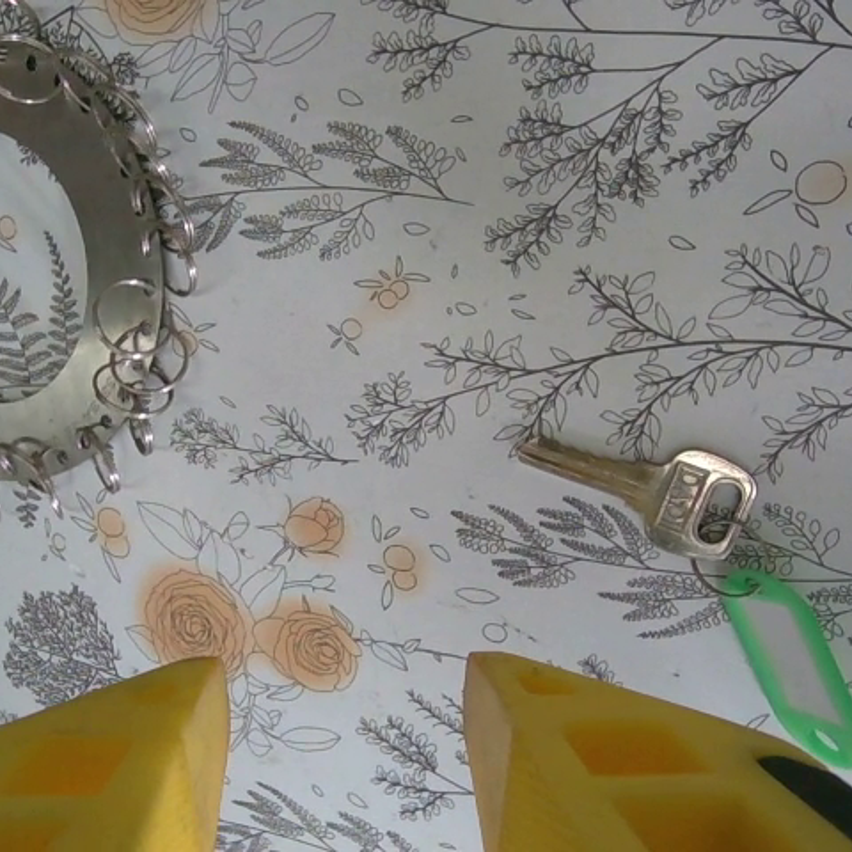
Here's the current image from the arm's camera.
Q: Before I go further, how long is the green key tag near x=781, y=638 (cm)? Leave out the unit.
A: 5.0
